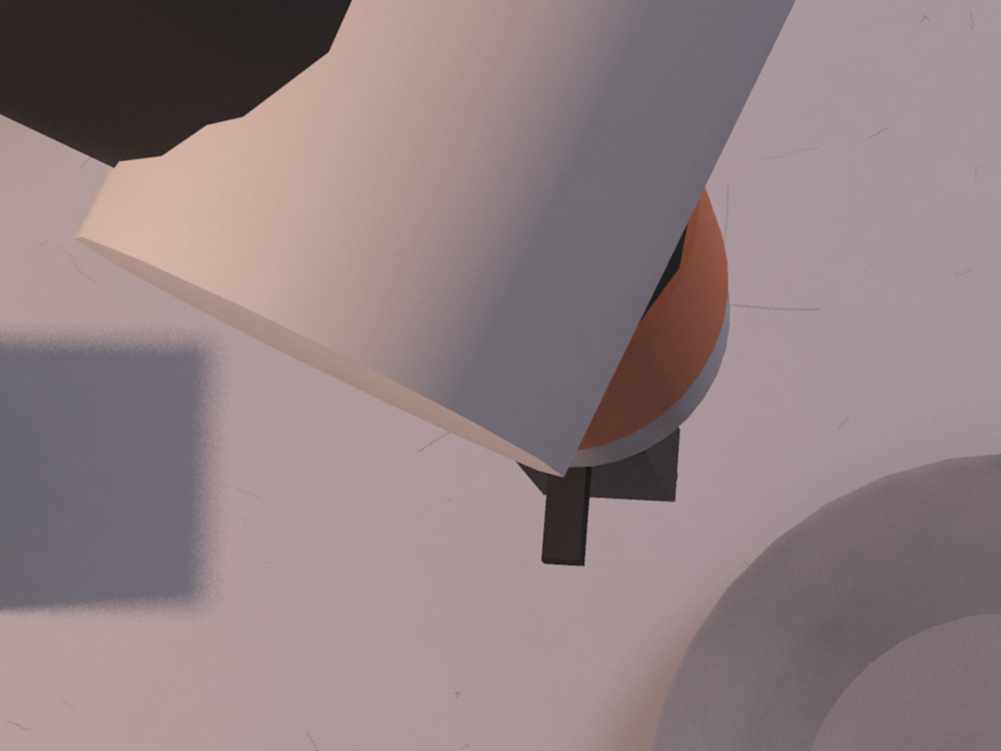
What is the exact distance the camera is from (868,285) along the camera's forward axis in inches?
39.31

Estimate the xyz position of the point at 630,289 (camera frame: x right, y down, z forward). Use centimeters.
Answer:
(2.1, -1.4, 52.6)

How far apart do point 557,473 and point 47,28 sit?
113mm

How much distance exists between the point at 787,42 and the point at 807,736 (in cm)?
21.5

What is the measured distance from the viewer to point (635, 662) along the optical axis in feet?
3.25

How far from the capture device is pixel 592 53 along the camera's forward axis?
0.51 metres

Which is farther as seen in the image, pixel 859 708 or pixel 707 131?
pixel 859 708

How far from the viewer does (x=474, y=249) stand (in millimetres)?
501

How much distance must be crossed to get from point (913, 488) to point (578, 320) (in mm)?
473

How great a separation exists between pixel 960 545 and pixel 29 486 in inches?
11.29

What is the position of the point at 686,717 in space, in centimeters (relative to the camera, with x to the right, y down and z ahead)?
(5.6, 10.3, 96.9)

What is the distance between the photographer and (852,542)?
97.5 cm

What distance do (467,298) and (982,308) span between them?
1.706 ft

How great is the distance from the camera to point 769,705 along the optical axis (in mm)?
979

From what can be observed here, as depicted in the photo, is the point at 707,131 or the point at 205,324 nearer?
the point at 707,131

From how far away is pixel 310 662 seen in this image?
990 mm

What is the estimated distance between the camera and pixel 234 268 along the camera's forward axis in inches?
19.64

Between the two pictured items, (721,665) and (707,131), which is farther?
(721,665)

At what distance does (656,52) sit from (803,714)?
502 mm

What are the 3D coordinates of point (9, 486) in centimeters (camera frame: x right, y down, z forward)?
(-15.2, 3.4, 99.4)

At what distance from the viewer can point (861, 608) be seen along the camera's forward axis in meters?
0.98
